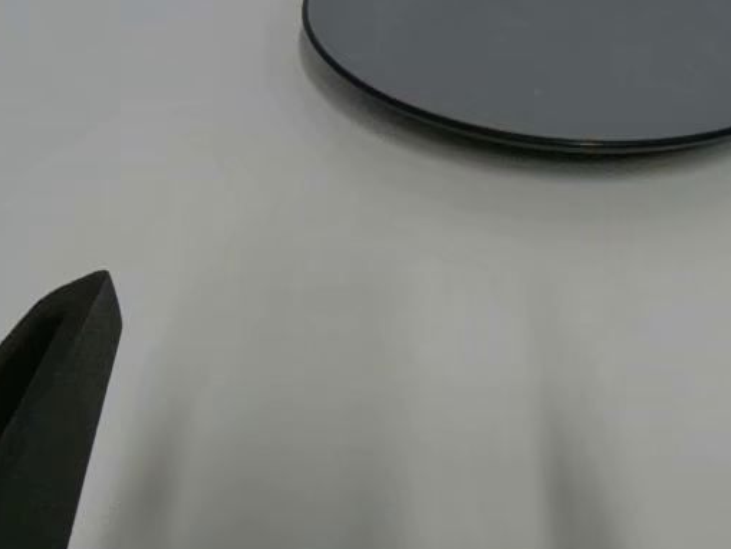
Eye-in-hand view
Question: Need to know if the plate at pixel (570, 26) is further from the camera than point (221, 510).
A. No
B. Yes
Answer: B

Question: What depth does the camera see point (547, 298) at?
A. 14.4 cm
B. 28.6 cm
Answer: B

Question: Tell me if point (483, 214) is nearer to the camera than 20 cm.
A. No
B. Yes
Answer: A

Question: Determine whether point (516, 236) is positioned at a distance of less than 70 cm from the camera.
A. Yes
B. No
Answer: A

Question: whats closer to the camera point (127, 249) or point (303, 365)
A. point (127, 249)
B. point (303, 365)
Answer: B

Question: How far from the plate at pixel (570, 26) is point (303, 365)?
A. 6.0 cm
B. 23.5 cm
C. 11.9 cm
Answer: B

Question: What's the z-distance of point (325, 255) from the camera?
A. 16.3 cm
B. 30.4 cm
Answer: B

